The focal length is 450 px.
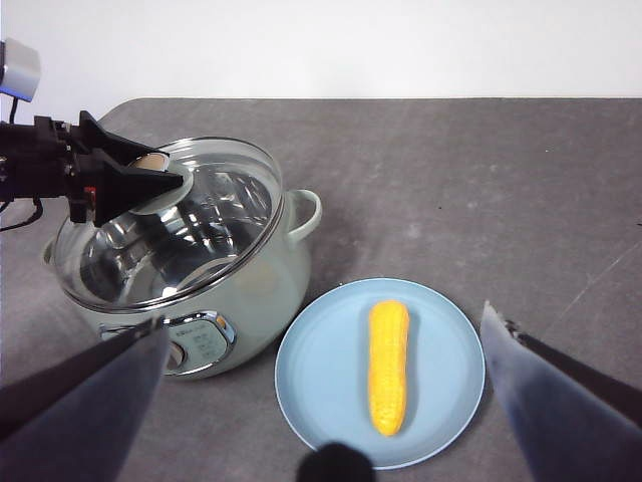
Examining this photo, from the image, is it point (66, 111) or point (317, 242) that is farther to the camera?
point (66, 111)

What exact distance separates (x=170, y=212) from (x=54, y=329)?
0.682ft

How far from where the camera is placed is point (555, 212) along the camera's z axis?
1.834 ft

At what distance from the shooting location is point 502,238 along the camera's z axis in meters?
0.545

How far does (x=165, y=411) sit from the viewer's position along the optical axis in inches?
18.00

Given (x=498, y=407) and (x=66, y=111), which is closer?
(x=498, y=407)

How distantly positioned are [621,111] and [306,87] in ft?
1.741

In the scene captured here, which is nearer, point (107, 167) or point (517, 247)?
point (107, 167)

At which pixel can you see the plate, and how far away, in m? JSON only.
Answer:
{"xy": [312, 376], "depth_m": 0.454}

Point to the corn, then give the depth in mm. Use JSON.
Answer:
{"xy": [389, 366], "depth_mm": 411}

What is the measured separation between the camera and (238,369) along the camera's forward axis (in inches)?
18.85

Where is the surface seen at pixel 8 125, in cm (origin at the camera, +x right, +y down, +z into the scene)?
(-24.7, -8.8, 35.0)

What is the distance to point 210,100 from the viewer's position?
96.6cm

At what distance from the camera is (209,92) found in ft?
3.163

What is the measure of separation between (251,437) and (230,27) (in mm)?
717

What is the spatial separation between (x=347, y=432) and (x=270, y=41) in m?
0.696

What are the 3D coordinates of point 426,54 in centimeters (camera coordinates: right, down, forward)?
(16.3, -30.8, 75.7)

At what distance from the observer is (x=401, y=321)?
0.445m

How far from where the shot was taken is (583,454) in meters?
0.090
